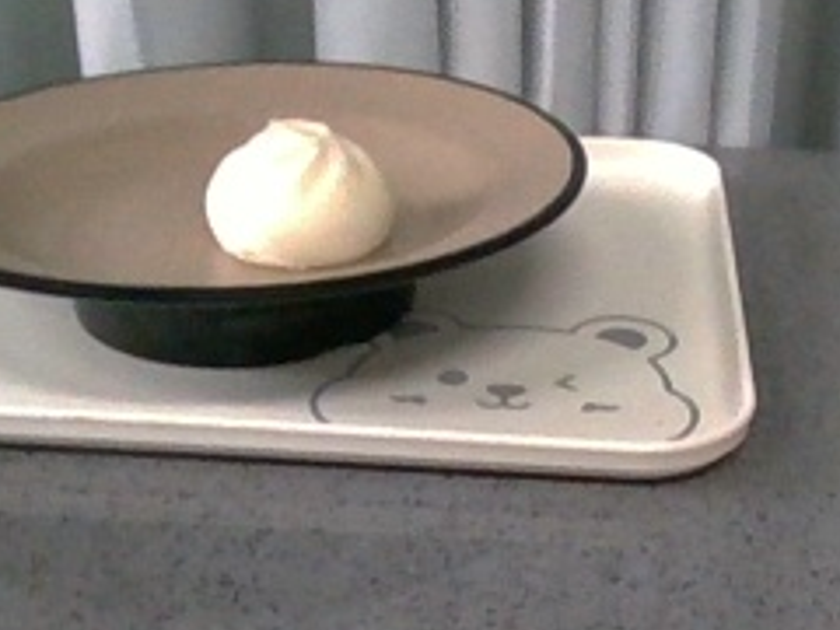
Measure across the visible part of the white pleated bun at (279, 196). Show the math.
Physical size ≈ 5.8 cm
Endpoints: (204, 196), (390, 196)
Apparent size = 390 − 204 = 186 px
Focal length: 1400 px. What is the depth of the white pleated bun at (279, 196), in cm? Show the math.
Depth = focal length × physical size / apparent size = 1400 × 5.8 / 186 = 43.7 cm
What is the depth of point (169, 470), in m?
0.38
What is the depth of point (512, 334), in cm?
45.6
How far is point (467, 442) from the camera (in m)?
0.37
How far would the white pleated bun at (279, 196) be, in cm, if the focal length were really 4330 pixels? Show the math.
Depth = focal length × physical size / apparent size = 4330 × 5.8 / 186 = 135.0 cm
